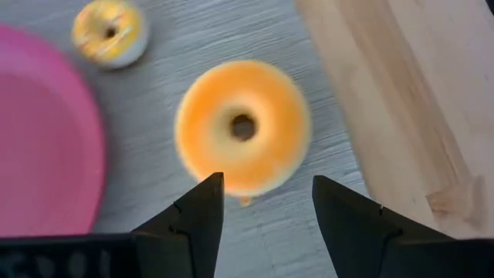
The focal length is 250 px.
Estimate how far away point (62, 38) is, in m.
0.19
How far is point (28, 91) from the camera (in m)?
0.18
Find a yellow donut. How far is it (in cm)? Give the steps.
Location: (244, 89)
Edges: (183, 99), (305, 154)
Apparent size = √((305 - 183)² + (154 - 99)²) = 134 px
Real size ≈ 8.4 cm
Depth = focal length × real size / apparent size = 250 × 8.4 / 134 = 15.7 cm
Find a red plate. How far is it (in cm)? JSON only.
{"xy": [52, 146], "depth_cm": 17.8}
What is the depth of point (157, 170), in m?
0.18
